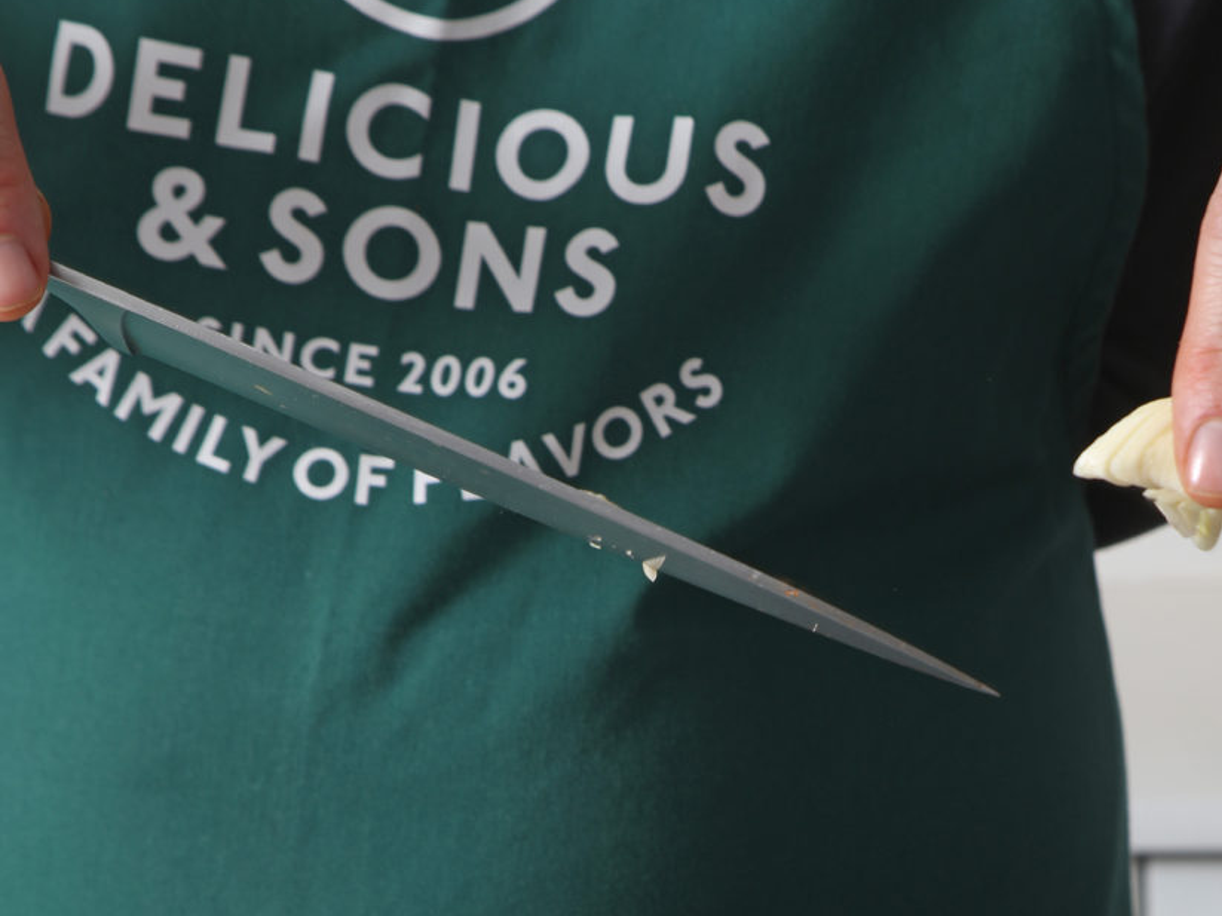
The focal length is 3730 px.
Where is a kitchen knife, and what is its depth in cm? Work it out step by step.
Pixel: (465, 462)
Endpoints: (57, 285), (986, 694)
Size in pixels = sqrt((986 - 57)^2 + (694 - 285)^2) = 1015 px
True size: about 20.4 cm
Depth = focal length * true size / size in pixels = 3730 * 20.4 / 1015 = 75.0 cm
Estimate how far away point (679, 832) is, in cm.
98.8
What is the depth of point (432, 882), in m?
0.974
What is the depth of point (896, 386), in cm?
99.5
